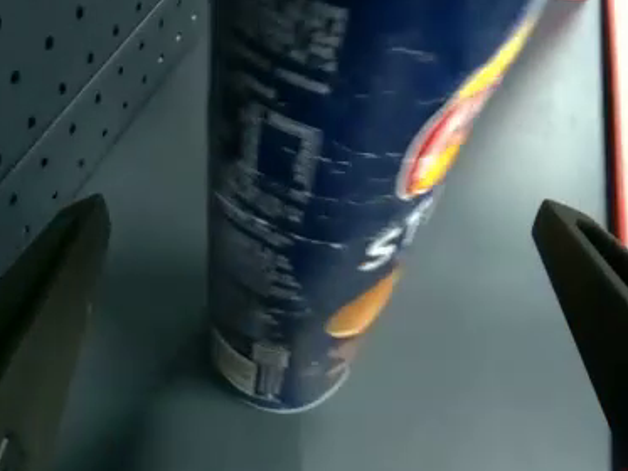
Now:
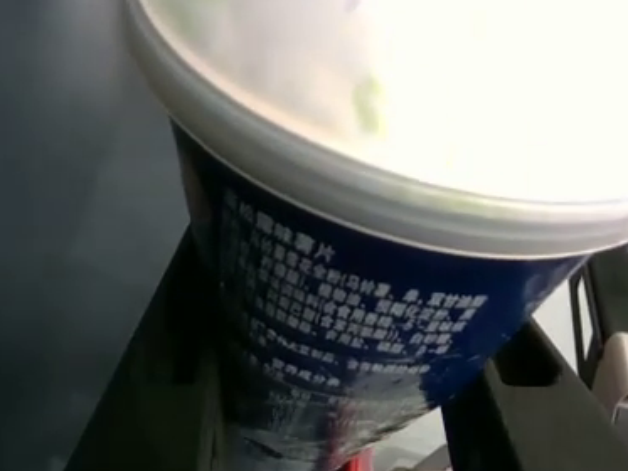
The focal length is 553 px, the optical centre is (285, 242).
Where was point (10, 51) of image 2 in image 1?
hidden
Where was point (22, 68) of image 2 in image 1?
hidden
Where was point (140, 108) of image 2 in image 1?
hidden
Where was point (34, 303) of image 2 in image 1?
hidden
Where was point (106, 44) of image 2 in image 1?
hidden
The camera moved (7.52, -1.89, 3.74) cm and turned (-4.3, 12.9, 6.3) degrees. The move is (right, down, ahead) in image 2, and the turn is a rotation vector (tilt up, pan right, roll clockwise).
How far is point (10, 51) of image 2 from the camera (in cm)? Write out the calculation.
In image 1: hidden, so can't triangulate
Depth by eye ≈ 32.8 cm
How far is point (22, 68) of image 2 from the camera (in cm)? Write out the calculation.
In image 1: hidden, so can't triangulate
Depth by eye ≈ 32.2 cm
